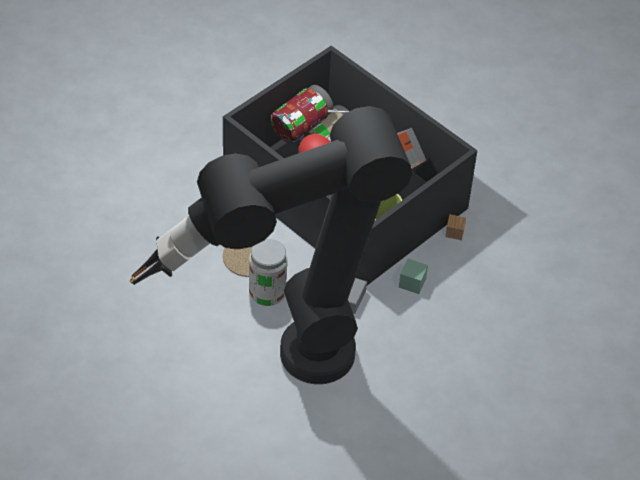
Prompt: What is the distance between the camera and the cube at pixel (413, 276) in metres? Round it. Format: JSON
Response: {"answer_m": 3.2}

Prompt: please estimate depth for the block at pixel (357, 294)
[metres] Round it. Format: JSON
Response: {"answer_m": 3.2}

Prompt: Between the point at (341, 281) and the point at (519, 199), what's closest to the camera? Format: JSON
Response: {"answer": "point at (341, 281)"}

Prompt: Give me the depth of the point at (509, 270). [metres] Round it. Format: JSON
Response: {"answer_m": 3.3}

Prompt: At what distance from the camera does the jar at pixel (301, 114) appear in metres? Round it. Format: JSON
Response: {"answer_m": 3.3}

